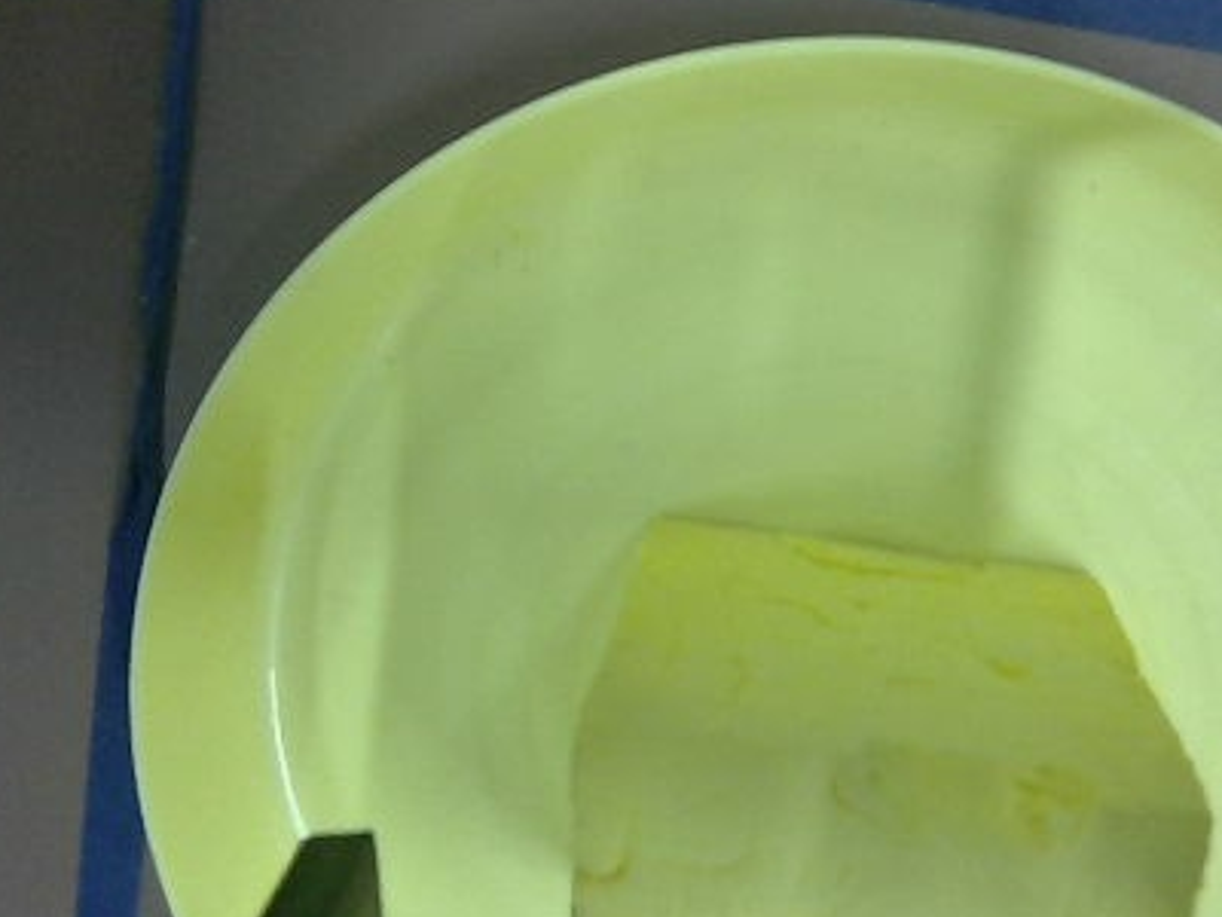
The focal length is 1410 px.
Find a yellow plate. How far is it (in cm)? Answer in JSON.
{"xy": [478, 411], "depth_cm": 19.4}
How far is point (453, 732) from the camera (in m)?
0.206
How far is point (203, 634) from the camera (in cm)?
19.4
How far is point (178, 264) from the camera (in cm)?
20.0
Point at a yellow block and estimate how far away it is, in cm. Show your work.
Position in the image: (887, 820)
Endpoints: (574, 799), (1208, 834)
Span in pixels = sqrt((1208 - 574)^2 + (834 - 799)^2) = 635 px
Real span: about 6.1 cm
Depth = focal length * real span / span in pixels = 1410 * 6.1 / 635 = 13.5 cm
